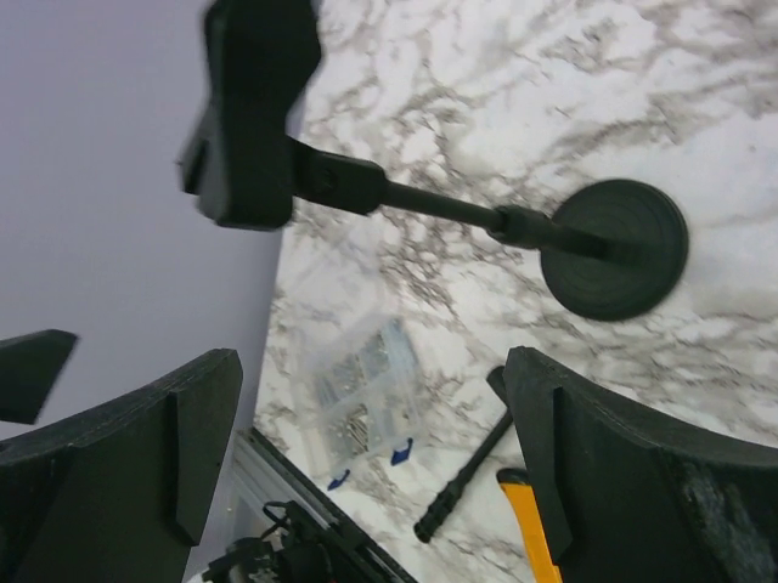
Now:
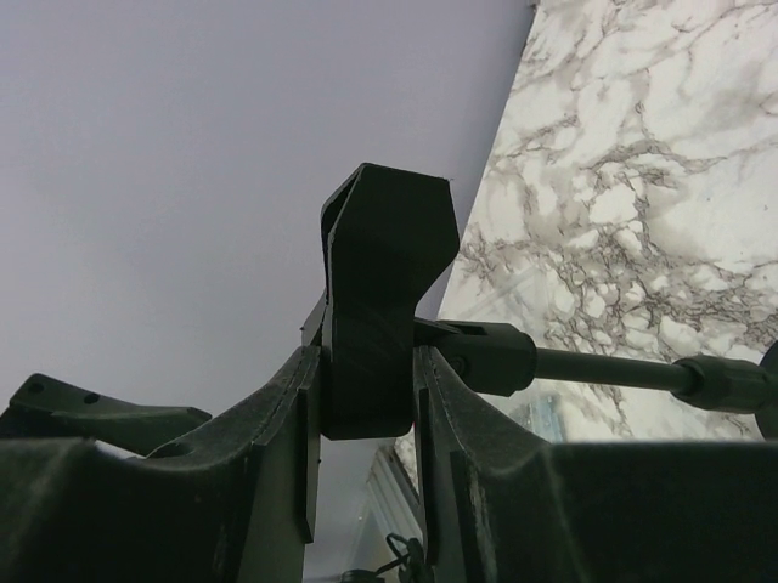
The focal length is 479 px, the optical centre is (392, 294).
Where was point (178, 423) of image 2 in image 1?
[36, 349]
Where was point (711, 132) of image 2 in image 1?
[482, 75]
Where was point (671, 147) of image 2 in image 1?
[456, 90]
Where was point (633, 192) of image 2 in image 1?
[433, 131]
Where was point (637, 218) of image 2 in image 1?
[439, 152]
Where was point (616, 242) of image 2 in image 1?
[426, 175]
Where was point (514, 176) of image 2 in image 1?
[329, 138]
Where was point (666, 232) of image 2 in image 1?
[463, 158]
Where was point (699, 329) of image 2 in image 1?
hidden
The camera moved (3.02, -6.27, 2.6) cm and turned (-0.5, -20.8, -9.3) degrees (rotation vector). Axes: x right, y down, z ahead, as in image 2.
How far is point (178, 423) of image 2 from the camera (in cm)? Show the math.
Same point in image 1: (36, 349)
Lens distortion: small
With the camera's turn undone = (36, 349) rotated by (0.5, 20.8, 9.3) degrees = (253, 300)
Shift in y = 300 - 423 = -123 px
Pixels from centre = 300 - 294 = 6 px
Depth = (focal length × move down - pixels from centre × move ahead) / shift = (479 × (-6.27) - 6 × 2.6) / (-123) = (-3003.33 - 15.6) / (-123) = -3018.93 / (-123) = 24.5 cm
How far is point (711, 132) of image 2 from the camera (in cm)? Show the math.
Same point in image 1: (482, 75)
Lens distortion: small
With the camera's turn undone = (482, 75) rotated by (0.5, 20.8, 9.3) degrees = (729, 69)
Shift in y = 69 - 132 = -63 px
Pixels from centre = 69 - 294 = -225 px
Depth = (focal length × move down - pixels from centre × move ahead) / shift = (479 × (-6.27) - (-225) × 2.6) / (-63) = (-3003.33 - (-585)) / (-63) = -2418.33 / (-63) = 38.4 cm
